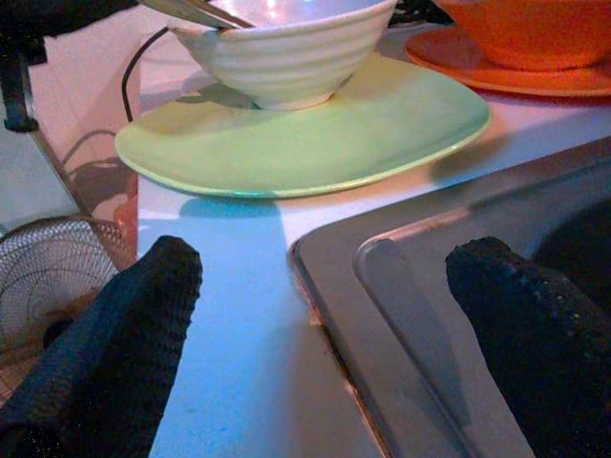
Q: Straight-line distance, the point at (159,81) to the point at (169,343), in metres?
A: 0.376 m
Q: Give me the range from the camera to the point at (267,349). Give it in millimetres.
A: 124 mm
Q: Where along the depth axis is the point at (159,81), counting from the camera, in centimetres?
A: 39.0 cm
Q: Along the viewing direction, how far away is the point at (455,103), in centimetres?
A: 22.7 cm
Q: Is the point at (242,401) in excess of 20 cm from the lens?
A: no
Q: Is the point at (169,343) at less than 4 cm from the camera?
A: no
